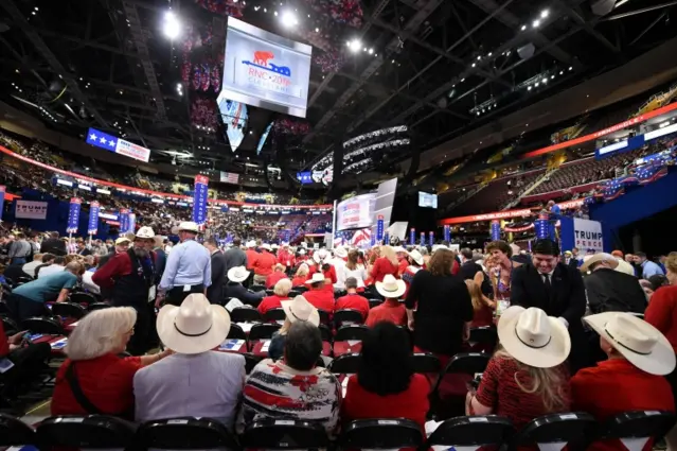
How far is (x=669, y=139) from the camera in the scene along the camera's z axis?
12.3 m

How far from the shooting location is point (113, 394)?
69.5 inches

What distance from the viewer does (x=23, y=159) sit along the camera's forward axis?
67.8 feet

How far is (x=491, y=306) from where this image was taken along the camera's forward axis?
3740 mm

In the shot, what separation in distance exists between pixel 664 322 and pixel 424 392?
7.18 ft

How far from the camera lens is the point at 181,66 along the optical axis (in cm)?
1288

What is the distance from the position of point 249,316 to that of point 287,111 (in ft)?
22.3

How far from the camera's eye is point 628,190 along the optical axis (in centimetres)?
1023

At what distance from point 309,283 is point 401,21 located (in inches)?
356

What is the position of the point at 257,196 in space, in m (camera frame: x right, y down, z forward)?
(-10.11, -3.60, 43.55)

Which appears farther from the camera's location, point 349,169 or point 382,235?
point 349,169

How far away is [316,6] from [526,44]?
7.47 m

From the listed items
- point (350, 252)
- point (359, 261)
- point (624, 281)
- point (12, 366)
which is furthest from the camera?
point (359, 261)

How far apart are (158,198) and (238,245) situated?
30474 millimetres

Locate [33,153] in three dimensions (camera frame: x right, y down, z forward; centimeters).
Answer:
(-2029, -479, 2308)

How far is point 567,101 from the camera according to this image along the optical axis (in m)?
17.2

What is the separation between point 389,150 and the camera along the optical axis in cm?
2287

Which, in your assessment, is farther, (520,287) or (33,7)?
(33,7)

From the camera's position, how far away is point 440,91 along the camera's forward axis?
48.4ft

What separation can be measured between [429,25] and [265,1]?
192 inches

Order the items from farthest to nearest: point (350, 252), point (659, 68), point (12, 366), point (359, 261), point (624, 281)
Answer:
point (659, 68), point (359, 261), point (350, 252), point (624, 281), point (12, 366)

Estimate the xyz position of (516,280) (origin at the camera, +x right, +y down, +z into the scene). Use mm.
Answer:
(1587, 491, 3090)

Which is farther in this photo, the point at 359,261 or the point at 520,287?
the point at 359,261
